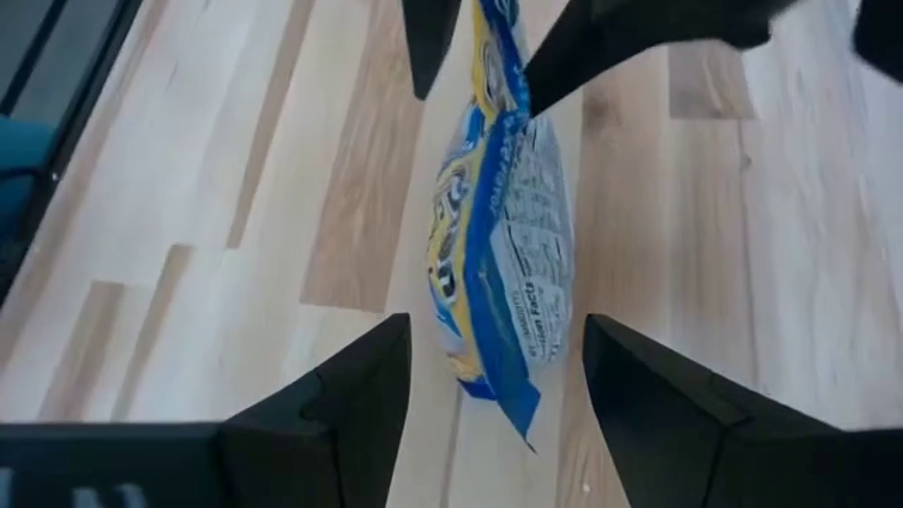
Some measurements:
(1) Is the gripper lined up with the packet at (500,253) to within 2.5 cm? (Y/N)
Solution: Y
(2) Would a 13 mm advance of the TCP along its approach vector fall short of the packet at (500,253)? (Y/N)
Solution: Y
